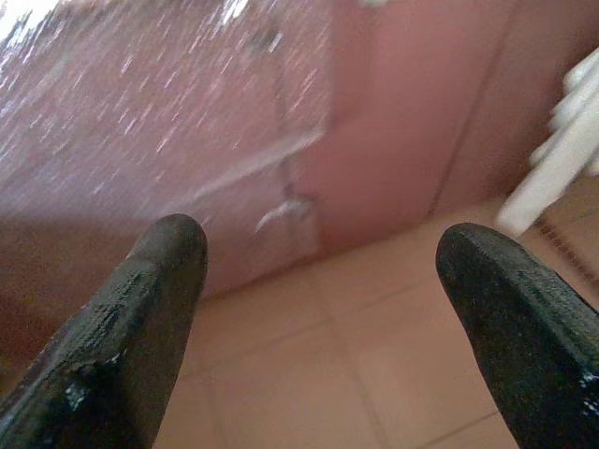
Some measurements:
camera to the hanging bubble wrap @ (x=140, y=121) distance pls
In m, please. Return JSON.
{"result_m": 0.379}

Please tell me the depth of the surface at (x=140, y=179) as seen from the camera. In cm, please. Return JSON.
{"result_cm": 45.7}

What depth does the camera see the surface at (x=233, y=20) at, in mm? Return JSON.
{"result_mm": 319}

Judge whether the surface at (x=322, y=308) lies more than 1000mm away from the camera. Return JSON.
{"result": false}

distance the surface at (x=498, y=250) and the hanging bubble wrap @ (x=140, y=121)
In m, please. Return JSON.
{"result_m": 0.378}

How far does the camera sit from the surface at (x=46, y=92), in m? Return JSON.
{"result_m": 0.318}

